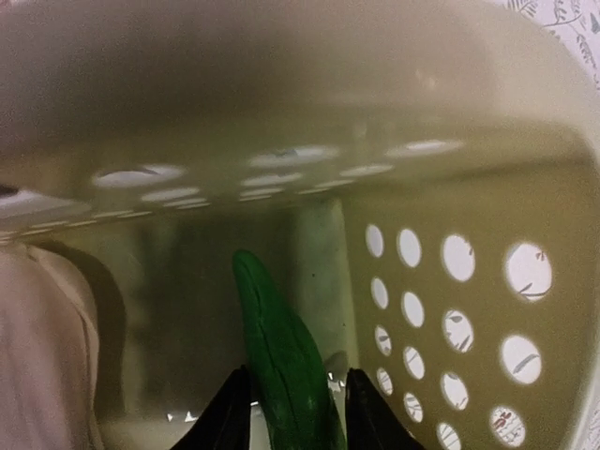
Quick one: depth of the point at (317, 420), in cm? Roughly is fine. 9 cm or so.
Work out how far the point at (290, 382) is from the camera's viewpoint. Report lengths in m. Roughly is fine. About 0.09 m.
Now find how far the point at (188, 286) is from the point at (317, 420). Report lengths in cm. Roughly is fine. It's about 6 cm.
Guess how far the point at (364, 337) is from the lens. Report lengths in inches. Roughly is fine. Roughly 4 in.
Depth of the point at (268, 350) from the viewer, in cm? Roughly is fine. I'd estimate 9 cm.
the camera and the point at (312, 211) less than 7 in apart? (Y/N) Y
